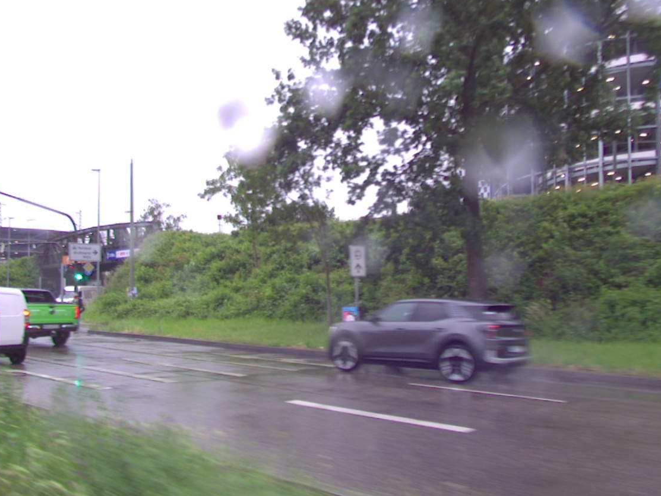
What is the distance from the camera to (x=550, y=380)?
11.3 meters

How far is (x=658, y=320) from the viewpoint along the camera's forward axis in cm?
1800

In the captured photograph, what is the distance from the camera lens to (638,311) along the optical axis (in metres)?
17.9

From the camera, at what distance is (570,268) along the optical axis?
2323 centimetres

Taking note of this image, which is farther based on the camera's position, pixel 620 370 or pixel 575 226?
pixel 575 226

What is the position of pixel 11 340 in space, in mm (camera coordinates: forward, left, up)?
(13023, 6960, -1969)

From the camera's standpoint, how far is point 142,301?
3527cm

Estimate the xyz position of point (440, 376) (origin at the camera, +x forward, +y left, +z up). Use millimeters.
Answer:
(11120, -2101, -2375)

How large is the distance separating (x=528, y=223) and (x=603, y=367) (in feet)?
56.0

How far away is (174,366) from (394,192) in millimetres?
9032

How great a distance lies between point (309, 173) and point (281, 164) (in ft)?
3.37

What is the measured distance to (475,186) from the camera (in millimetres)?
22293

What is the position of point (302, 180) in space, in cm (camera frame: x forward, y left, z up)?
(2062, 96, 225)

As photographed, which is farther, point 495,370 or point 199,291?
point 199,291

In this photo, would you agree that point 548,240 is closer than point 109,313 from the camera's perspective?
Yes

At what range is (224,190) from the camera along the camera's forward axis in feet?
119

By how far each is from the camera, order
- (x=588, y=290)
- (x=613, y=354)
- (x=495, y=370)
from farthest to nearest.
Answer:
(x=588, y=290) → (x=613, y=354) → (x=495, y=370)

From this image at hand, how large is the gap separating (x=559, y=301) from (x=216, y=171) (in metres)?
23.0

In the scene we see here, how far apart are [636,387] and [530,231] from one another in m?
17.0

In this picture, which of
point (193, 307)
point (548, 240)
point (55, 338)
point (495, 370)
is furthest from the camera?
point (193, 307)

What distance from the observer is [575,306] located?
1956 cm

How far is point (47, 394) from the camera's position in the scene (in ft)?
56.5

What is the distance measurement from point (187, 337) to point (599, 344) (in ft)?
48.6
